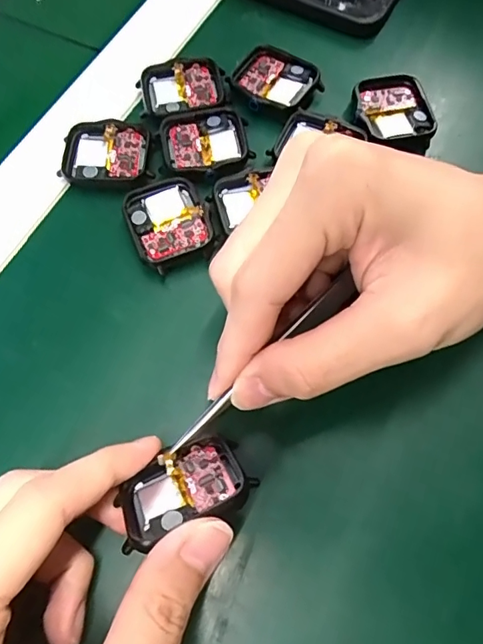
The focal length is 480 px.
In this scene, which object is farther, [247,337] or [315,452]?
[315,452]

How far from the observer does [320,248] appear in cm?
15.6

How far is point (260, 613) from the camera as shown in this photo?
17.7cm

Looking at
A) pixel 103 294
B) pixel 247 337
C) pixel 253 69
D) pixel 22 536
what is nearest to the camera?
pixel 22 536

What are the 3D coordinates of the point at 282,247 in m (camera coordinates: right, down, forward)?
(0.013, -0.024, 0.158)

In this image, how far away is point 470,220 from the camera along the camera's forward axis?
0.526ft

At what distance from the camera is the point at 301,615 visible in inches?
6.97

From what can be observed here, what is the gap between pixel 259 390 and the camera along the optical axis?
176 mm

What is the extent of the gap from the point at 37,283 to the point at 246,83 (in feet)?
0.509

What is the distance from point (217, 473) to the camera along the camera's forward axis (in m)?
0.176

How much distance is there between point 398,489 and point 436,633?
0.164ft

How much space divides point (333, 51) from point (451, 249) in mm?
197

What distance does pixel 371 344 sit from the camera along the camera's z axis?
0.157 m

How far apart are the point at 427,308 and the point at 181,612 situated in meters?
0.119

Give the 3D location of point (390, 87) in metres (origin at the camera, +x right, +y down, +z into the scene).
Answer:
(0.081, -0.128, 0.263)

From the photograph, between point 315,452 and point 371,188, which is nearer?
point 371,188

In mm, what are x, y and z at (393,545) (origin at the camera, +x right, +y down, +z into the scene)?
(59, 88, 190)

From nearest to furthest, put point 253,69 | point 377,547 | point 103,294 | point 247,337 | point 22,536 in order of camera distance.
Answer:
point 22,536 < point 247,337 < point 377,547 < point 103,294 < point 253,69

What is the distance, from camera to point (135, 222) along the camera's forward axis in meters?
0.232

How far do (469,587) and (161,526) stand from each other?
11.7 centimetres

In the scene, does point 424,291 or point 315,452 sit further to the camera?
point 315,452

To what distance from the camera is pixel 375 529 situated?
0.633 feet

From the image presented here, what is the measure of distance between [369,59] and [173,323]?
0.684 feet
